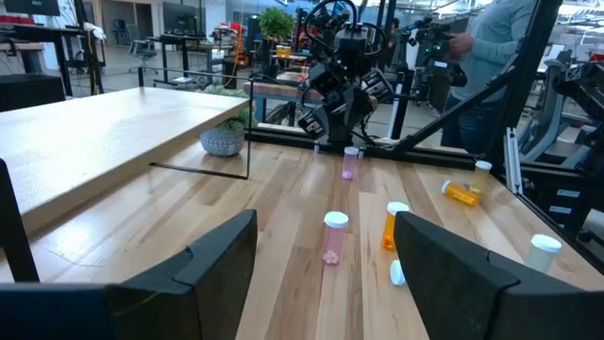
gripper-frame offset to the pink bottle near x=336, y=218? Right: 1.0 inches, down: 4.4 inches and forward: 8.4 inches.
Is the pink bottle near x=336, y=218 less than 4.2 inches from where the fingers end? No.
